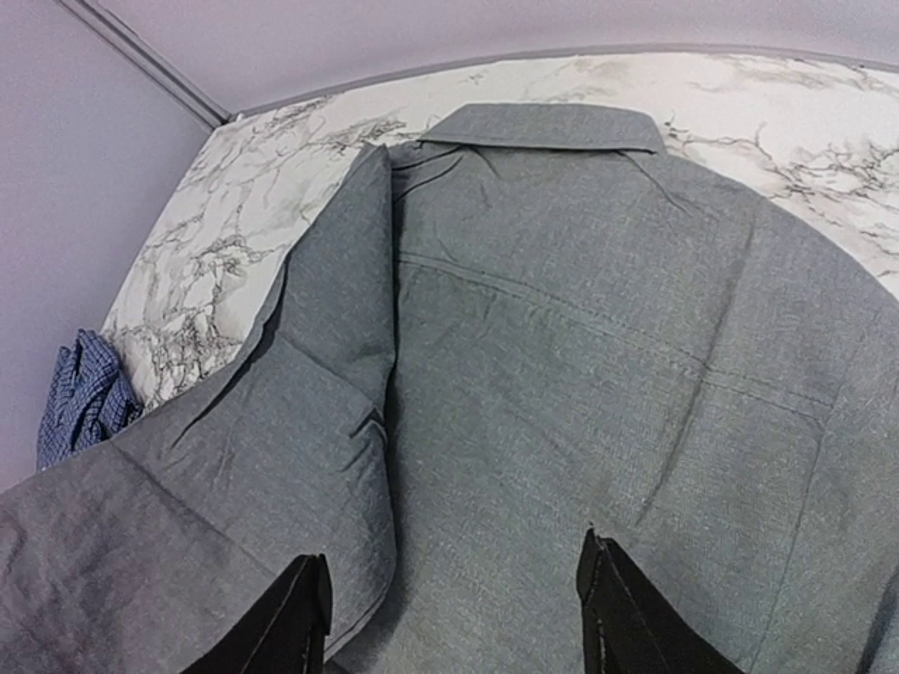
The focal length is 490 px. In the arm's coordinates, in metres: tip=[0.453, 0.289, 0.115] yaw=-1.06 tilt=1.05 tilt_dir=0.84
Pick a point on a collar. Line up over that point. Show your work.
Collar: at (497, 125)
Going straight down, the gripper lands at: (564, 574)
Error right in the image ≈ -0.004 m
Error up in the image ≈ 0.246 m
Image right, in the arm's axes = (cos(yaw), sin(yaw)) = (cos(-1.06), sin(-1.06)) = (0.489, -0.872)
Image up, in the arm's axes = (-sin(yaw), cos(yaw)) = (0.872, 0.489)
Move = error right × image right + error up × image up = -0.004 × (0.489, -0.872) + 0.246 × (0.872, 0.489) = (0.213, 0.124) m
New position = tip + move = (0.453, 0.289) + (0.213, 0.124) = (0.666, 0.413) m
Distance to move = √(0.213² + 0.124²) = 0.246 m
Already lined up (within 0.02 m)? 0.246 ≥ 0.02, so no
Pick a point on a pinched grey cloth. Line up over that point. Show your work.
Pinched grey cloth: at (641, 357)
Going straight down, the gripper lands at: (564, 574)
Error right in the image ≈ 0.042 m
Error up in the image ≈ 0.081 m
Image right, in the arm's axes = (cos(yaw), sin(yaw)) = (cos(-1.06), sin(-1.06)) = (0.489, -0.872)
Image up, in the arm's axes = (-sin(yaw), cos(yaw)) = (0.872, 0.489)
Move = error right × image right + error up × image up = 0.042 × (0.489, -0.872) + 0.081 × (0.872, 0.489) = (0.091, 0.003) m
New position = tip + move = (0.453, 0.289) + (0.091, 0.003) = (0.544, 0.292) m
Distance to move = √(0.091² + 0.003²) = 0.091 m
Already lined up (within 0.02 m)? 0.091 ≥ 0.02, so no
